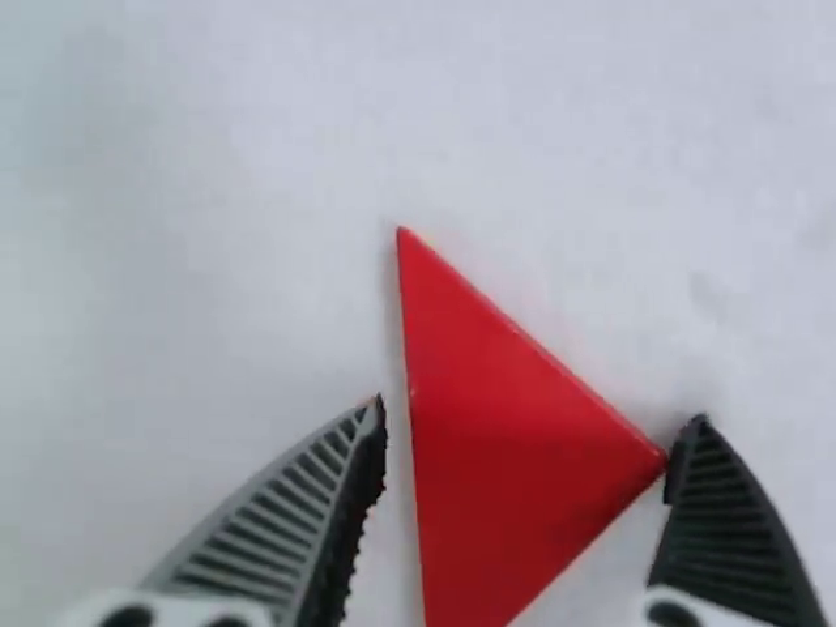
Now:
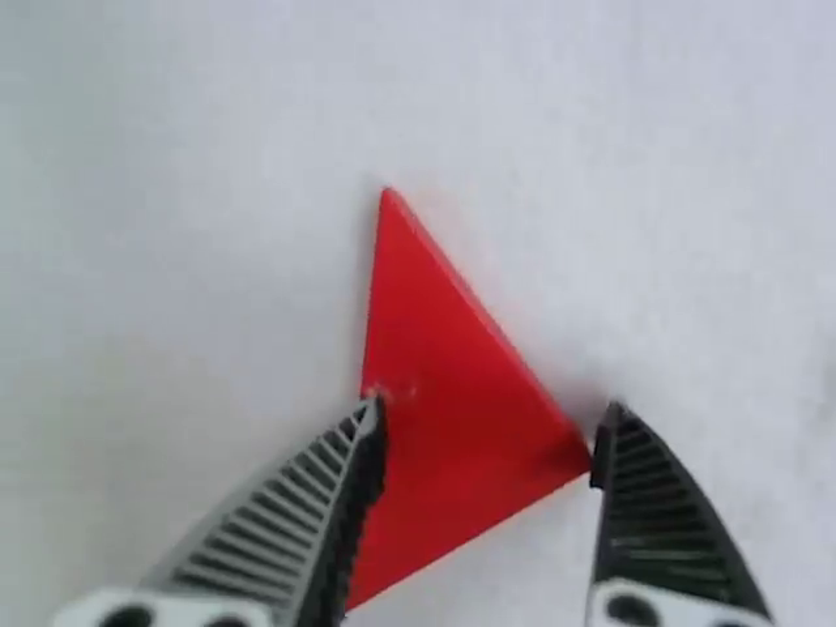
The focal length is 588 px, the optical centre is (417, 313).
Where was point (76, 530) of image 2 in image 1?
out of view
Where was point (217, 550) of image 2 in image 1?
on the gripper
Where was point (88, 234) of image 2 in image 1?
out of view
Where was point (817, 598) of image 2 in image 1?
out of view
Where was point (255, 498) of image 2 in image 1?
on the gripper
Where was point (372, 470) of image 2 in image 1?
on the gripper
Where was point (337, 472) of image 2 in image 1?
on the gripper
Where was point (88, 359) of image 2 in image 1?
out of view
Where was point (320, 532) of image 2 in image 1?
on the gripper
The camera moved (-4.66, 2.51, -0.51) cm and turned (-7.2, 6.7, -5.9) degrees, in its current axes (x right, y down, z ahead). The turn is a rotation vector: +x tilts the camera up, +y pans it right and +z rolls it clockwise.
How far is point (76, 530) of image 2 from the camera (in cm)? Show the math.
Match in image 1: out of view, so can't triangulate
Depth by eye ~ 14.0 cm
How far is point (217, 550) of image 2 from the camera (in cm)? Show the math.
Match in image 1: it moves with the camera, so can't triangulate
Depth by eye ~ 8.6 cm
